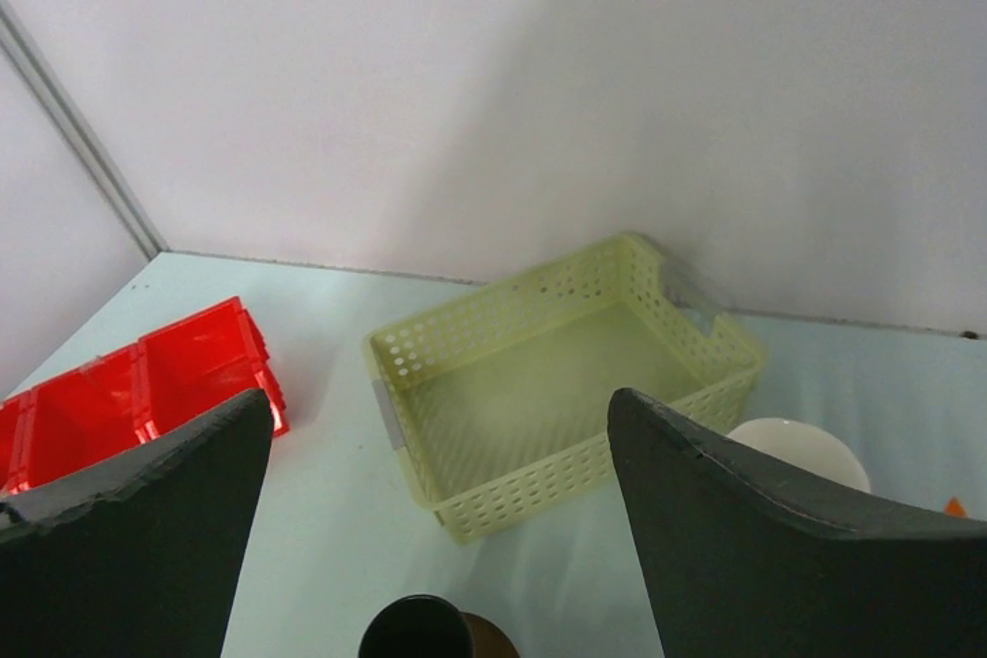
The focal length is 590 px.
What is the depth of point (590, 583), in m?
0.440
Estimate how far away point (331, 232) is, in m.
0.781
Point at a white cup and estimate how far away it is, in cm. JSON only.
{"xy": [795, 442], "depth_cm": 37.2}
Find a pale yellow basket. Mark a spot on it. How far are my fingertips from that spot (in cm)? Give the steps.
Where the fingertips would meet: at (437, 399), depth: about 14.9 cm
Pale yellow basket: at (501, 369), depth: about 60.8 cm
Ahead = object depth - fingertip depth = 60.8 - 14.9 = 45.9 cm
Right of the fingertips: about 6.4 cm
Down from the fingertips: about 2.2 cm
Total distance = sqrt(ahead^2 + right^2 + down^2) = sqrt(45.9^2 + 6.4^2 + 2.2^2) = 46.4 cm
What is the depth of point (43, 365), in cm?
79.8
